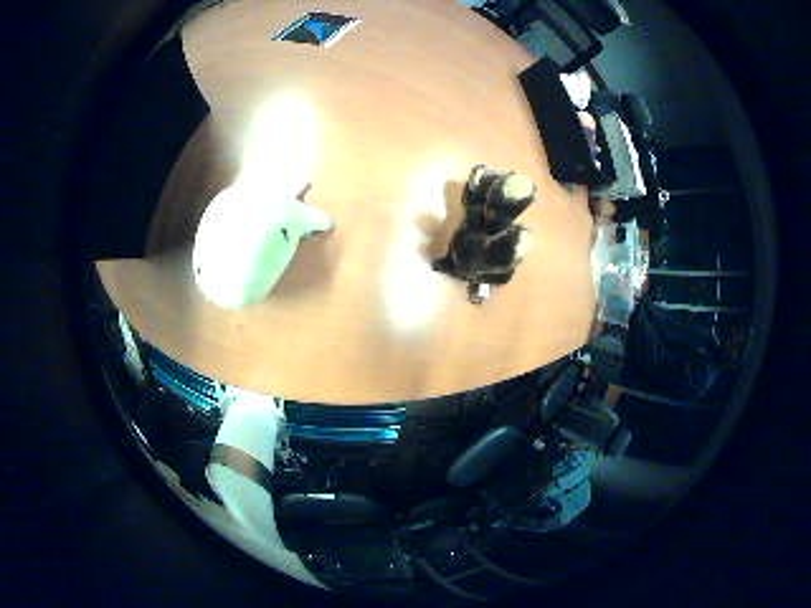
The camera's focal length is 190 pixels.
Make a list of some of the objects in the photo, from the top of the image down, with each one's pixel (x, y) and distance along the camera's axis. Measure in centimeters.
brown plush toy: [485, 249], 21.9 cm
black office chair: [561, 391], 113.5 cm

